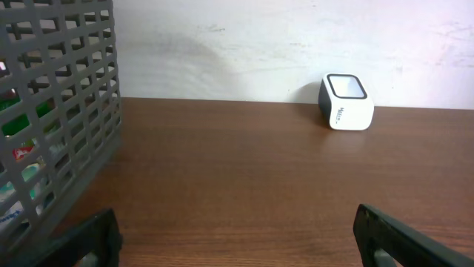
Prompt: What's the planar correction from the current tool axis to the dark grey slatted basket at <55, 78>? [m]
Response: Left by 0.172 metres; up by 0.020 metres

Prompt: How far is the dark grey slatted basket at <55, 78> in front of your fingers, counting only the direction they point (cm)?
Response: About 15.3 centimetres

